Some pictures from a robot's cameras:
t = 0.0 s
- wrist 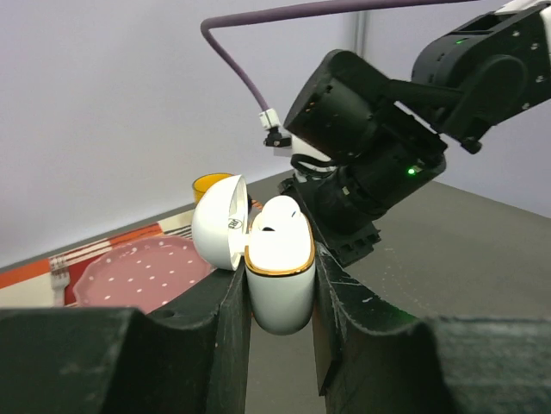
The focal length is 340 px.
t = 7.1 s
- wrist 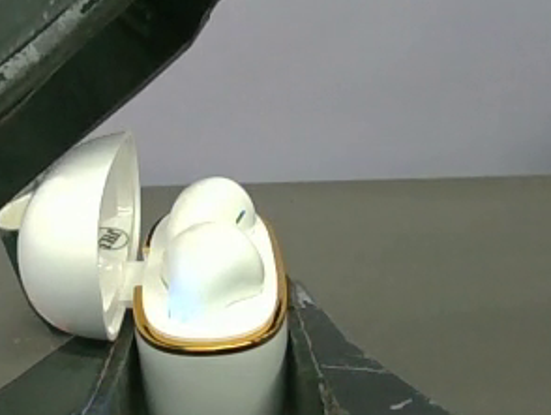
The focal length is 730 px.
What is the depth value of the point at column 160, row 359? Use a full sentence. The photo places the point at column 160, row 359 at a depth of 10.2 cm.
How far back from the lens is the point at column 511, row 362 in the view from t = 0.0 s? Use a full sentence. The point at column 511, row 362 in the view from t = 0.0 s lies at roughly 3.0 cm from the camera.
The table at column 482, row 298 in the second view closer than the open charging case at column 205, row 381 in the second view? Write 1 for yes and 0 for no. 0
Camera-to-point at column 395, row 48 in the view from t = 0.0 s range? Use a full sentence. The distance between the lens and the point at column 395, row 48 in the view from t = 0.0 s is 86.7 cm.
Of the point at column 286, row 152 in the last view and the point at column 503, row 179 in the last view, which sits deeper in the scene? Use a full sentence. Checking the point at column 286, row 152 in the last view against the point at column 503, row 179 in the last view, the farther from the camera turns out to be the point at column 286, row 152 in the last view.
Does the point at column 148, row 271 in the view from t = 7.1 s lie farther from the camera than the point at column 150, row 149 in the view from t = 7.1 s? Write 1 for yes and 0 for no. 0
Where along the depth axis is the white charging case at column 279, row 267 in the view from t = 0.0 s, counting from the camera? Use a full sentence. Seen from the camera, the white charging case at column 279, row 267 in the view from t = 0.0 s lies at a depth of 9.9 cm.
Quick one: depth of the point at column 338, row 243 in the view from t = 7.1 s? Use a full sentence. As far as I can tell, the point at column 338, row 243 in the view from t = 7.1 s is 69.3 cm from the camera.
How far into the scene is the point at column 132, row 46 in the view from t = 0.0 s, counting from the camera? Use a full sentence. The point at column 132, row 46 in the view from t = 0.0 s sits 60.2 cm from the camera.
